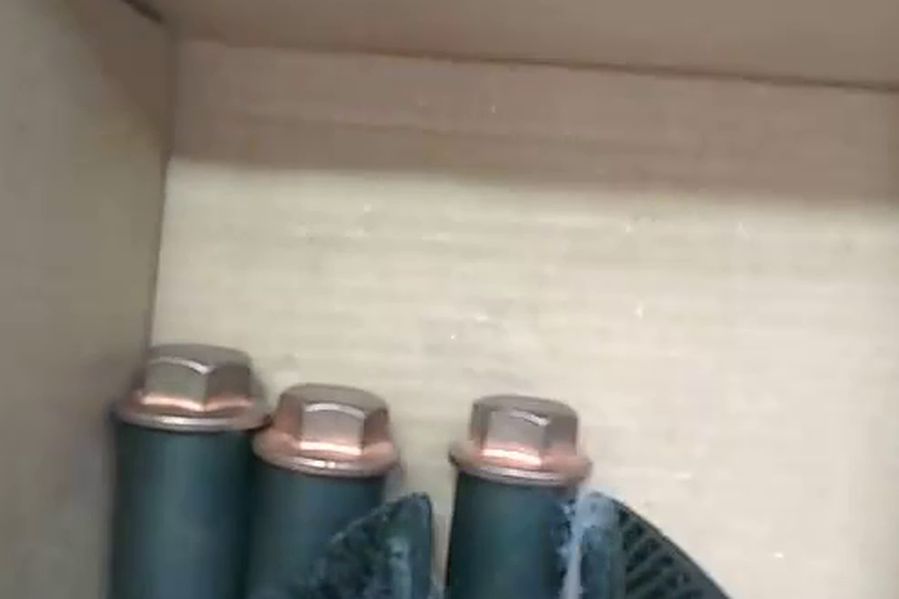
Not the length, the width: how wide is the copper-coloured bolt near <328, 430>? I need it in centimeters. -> Roughly 1.7 cm
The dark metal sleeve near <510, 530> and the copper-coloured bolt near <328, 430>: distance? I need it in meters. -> Roughly 0.029 m
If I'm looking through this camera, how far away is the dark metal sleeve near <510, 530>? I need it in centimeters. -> Roughly 11.5 cm
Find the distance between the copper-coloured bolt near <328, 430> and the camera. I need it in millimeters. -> Roughly 114 mm
